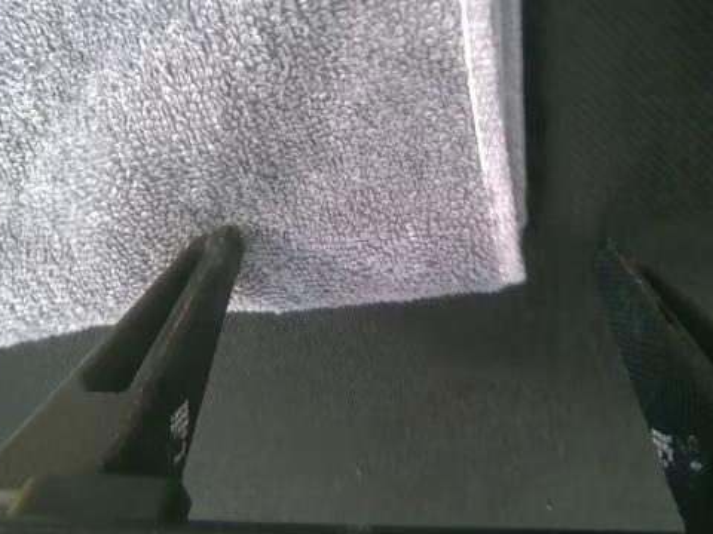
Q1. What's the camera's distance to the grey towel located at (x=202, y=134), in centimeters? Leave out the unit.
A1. 13.0

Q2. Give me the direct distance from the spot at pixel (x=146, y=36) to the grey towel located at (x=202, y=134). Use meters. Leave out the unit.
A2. 0.026

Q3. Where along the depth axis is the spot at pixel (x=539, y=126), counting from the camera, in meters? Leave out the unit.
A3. 0.116

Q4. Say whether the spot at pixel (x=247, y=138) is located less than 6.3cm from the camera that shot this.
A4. Nope

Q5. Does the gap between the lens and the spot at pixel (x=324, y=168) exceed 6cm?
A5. Yep

